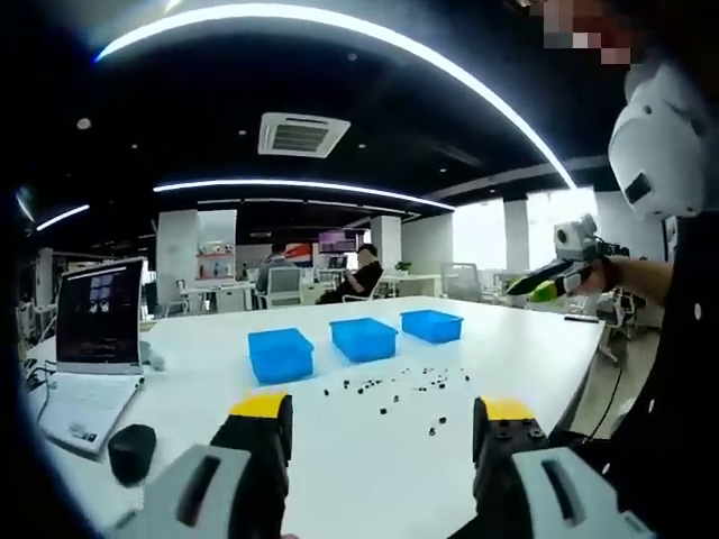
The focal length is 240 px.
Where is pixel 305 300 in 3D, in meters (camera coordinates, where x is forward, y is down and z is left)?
(3.061, 0.131, 0.958)

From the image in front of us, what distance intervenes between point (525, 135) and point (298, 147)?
2686mm

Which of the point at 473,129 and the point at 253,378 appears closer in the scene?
the point at 253,378

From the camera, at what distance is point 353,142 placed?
8.460 feet

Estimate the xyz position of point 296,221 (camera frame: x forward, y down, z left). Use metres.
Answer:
(4.981, -1.556, 1.827)

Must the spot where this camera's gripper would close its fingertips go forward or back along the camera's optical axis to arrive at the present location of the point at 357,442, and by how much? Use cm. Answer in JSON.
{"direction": "forward", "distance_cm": 10.5}

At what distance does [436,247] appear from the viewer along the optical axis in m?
5.192

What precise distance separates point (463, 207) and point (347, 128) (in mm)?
3682

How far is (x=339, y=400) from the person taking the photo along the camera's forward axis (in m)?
0.325

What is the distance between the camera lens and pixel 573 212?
10.252 feet

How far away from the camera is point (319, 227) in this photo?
5342 millimetres

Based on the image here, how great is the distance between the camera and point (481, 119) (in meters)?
1.968

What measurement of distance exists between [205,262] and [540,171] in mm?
5756

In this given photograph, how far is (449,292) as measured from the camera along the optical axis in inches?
95.88

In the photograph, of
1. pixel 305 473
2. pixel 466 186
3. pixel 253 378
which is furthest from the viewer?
pixel 466 186

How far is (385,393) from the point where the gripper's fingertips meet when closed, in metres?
0.247

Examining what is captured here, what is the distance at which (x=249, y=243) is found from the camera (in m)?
4.685

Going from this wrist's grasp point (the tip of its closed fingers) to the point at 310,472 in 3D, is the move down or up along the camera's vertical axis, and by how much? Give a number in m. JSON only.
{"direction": "down", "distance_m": 0.129}

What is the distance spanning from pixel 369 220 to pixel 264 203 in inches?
97.01

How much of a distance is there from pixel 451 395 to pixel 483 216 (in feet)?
16.994

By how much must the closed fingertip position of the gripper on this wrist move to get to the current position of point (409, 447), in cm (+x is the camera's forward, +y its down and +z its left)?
(9.5, 12.3, -3.9)

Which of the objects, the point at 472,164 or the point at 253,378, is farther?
the point at 472,164

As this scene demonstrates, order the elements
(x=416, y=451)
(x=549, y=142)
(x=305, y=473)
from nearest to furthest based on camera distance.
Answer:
1. (x=305, y=473)
2. (x=416, y=451)
3. (x=549, y=142)

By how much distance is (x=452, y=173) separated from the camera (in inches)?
141.46

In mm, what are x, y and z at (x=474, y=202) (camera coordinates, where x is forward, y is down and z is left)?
(4715, -1963, -2182)

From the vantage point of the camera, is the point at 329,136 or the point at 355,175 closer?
the point at 329,136

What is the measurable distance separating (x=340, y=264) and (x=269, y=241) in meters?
2.325
